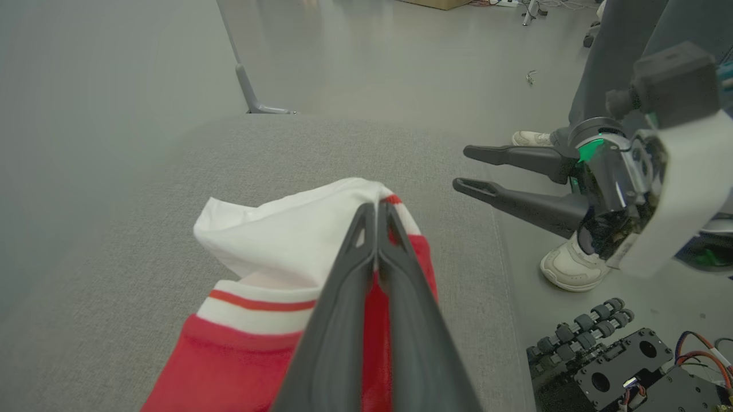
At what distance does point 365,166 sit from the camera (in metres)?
0.34

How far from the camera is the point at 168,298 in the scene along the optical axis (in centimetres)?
23.7

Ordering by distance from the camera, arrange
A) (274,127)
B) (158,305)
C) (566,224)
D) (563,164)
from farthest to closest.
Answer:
1. (274,127)
2. (158,305)
3. (563,164)
4. (566,224)

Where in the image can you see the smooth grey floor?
(401,56)

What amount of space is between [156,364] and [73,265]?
0.15 m

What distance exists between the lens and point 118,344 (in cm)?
20.4

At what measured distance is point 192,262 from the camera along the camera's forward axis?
262mm

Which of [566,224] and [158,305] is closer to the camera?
[566,224]

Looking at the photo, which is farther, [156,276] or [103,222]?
[103,222]

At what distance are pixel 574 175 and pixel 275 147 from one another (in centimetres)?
31.7

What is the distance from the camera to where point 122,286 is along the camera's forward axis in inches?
9.52

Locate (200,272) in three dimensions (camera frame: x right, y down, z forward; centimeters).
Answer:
(-15.4, 7.0, 25.5)

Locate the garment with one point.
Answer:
[275,245]

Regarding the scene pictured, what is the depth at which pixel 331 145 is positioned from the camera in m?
0.36

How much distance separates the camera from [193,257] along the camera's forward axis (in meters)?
0.27

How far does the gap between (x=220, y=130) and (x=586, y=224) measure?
0.42 metres

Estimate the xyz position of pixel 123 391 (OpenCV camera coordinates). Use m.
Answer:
(-0.168, 0.135, 0.181)

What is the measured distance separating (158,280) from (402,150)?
297mm

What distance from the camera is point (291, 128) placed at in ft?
1.28
